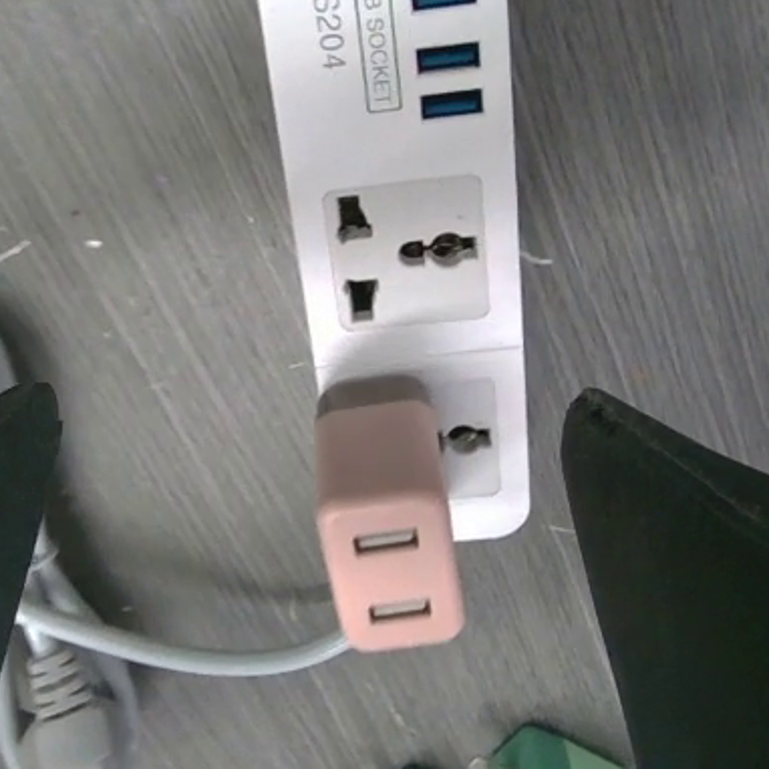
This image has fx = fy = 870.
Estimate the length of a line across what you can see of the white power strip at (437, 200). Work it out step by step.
Actual size ≈ 4.7 cm
Edges: (293, 215), (516, 193)
Apparent size = √((516 - 293)² + (215 - 193)²) = 224 px
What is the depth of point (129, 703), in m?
0.269
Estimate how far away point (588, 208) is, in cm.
21.6
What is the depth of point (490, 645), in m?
0.278
